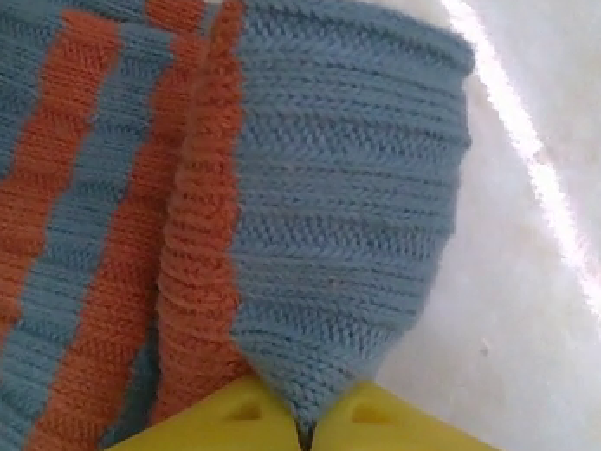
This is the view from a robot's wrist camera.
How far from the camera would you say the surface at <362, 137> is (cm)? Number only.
8.8
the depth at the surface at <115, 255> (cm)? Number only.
10.4
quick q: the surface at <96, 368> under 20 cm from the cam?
Yes.
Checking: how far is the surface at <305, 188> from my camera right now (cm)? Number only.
8.7
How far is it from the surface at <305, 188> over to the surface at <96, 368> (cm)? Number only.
4.3
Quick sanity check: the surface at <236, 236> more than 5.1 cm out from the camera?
Yes.
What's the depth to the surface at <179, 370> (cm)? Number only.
9.1
